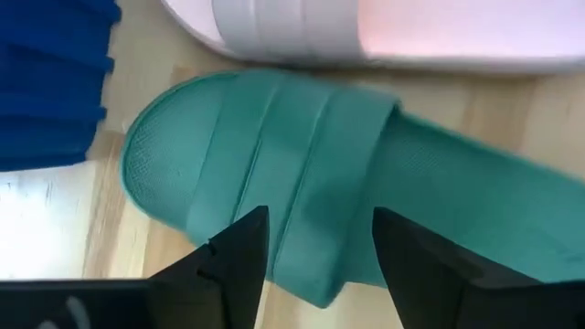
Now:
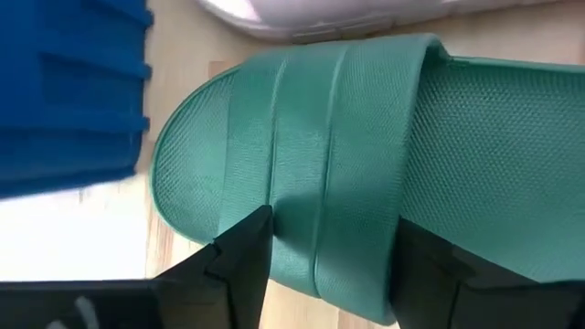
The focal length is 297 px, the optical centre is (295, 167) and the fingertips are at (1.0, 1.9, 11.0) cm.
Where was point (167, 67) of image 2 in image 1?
[130, 62]
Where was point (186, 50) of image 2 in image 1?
[150, 51]
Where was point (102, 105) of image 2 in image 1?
[62, 94]
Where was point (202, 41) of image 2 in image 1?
[167, 46]
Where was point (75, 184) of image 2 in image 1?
[23, 166]
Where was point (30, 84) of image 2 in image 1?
out of view
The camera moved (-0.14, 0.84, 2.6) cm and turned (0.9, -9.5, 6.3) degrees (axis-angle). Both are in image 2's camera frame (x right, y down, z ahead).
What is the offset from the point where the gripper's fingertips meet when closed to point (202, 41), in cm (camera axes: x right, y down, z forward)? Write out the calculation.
Match in image 1: (167, 46)
Lens distortion: small
With the camera's turn undone = (167, 46) rotated by (-0.9, 9.5, -6.3) degrees = (211, 69)
Parallax in y = 69 - 41 = 28 px
Pixels from centre = 69 - 167 = -98 px
Depth = (focal length * move down - pixels from centre * move ahead) / parallax = (297 * 0.84 - (-98) * 2.6) / 28 = (249.48 - (-254.8)) / 28 = 504.28 / 28 = 18.0 cm
Right of the camera = (x - centre x) * depth / focal length = (202 - 295) * 18.0 / 297 = -5.6 cm
Down from the camera = (y - centre y) * depth / focal length = (41 - 167) * 18.0 / 297 = -7.6 cm
From the fingertips = (right, down, depth) - fingertips = (-5.6, -7.6, 18.0) - (1.0, 1.9, 11.0) = (-6.6, -9.5, 7.0) cm
Would closing now pinch that exact spot? no
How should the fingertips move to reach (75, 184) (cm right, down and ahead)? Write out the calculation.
Match in image 1: (23, 166)
Lens distortion: small
With the camera's turn undone = (23, 166) rotated by (-0.9, 9.5, -6.3) degrees = (104, 194)
Parallax in x = 104 - 75 = 29 px
Pixels from centre = 104 - 295 = -191 px
Depth = (focal length * move right - pixels from centre * move ahead) / parallax = (297 * (-0.14) - (-191) * 2.6) / 29 = (-41.58 - (-496.6)) / 29 = 455.02 / 29 = 15.7 cm
Right of the camera ≈ -11.8 cm
Down from the camera ≈ 0.9 cm
From the fingertips = (right, down, depth) - fingertips = (-11.8, 0.9, 15.7) - (1.0, 1.9, 11.0) = (-12.8, -1.0, 4.7) cm
Would closing now pinch that exact spot? no
